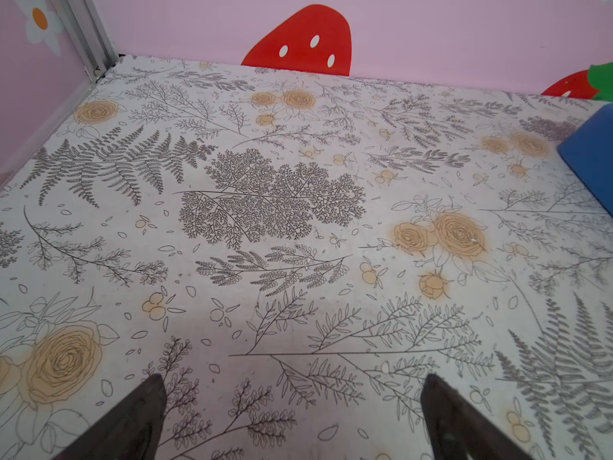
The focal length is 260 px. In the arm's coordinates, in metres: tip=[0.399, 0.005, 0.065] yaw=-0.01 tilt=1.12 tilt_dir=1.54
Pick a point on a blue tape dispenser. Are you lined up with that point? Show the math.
Blue tape dispenser: at (605, 136)
Going straight down, the gripper lands at: (293, 403)
Error right in the image ~ 0.276 m
Error up in the image ~ 0.188 m
Image right, in the arm's axes = (cos(yaw), sin(yaw)) = (cos(-0.01), sin(-0.01)) = (1.000, -0.010)
Image up, in the arm's axes = (-sin(yaw), cos(yaw)) = (0.010, 1.000)
Move = error right * image right + error up * image up = 0.276 * (1.000, -0.010) + 0.188 * (0.010, 1.000) = (0.278, 0.185) m
Goal = tip + move = (0.399, 0.005) + (0.278, 0.185) = (0.677, 0.190) m
Length of the move = sqrt(0.278**2 + 0.185**2) = 0.334 m
Lined up (within 0.02 m)? 0.334 >= 0.02, so no
